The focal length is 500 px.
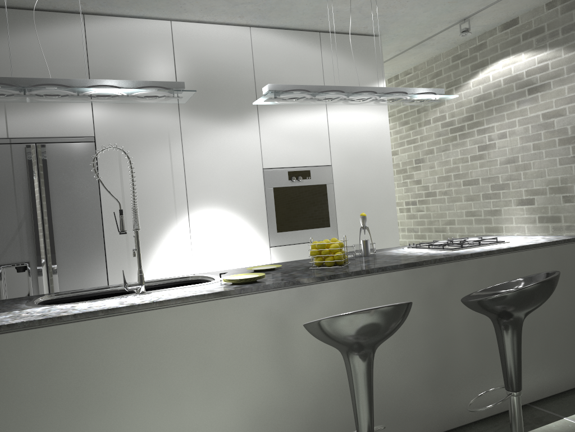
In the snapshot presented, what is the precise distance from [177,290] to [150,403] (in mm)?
531

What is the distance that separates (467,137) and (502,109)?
0.55 meters

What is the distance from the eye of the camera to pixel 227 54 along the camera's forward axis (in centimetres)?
432

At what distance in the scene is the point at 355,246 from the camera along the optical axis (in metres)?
3.43

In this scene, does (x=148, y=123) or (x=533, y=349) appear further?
(x=148, y=123)

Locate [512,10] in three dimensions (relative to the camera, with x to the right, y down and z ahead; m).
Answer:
(2.11, -1.91, 4.66)

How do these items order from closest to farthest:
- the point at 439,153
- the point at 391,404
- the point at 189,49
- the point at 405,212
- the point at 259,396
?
the point at 259,396 → the point at 391,404 → the point at 189,49 → the point at 439,153 → the point at 405,212

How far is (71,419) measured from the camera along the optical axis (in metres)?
2.00

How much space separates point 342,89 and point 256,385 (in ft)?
6.50

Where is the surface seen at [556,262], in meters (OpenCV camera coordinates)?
(1.72, 0.30, 3.18)

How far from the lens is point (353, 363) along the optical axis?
79.6 inches

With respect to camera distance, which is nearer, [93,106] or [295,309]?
[295,309]

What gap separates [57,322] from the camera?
2.00 meters

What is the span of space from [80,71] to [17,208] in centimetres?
114

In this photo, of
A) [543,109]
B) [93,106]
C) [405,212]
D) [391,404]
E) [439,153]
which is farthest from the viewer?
[405,212]

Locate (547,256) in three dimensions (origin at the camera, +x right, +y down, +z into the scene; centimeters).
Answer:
(164, 26, 315)

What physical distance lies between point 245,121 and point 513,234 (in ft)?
9.65

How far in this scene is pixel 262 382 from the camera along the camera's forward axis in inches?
92.2

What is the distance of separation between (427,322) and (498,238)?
1.34 metres

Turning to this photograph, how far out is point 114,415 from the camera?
6.80 ft

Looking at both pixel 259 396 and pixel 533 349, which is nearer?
pixel 259 396

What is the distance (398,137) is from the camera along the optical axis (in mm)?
6641

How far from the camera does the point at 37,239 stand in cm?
362
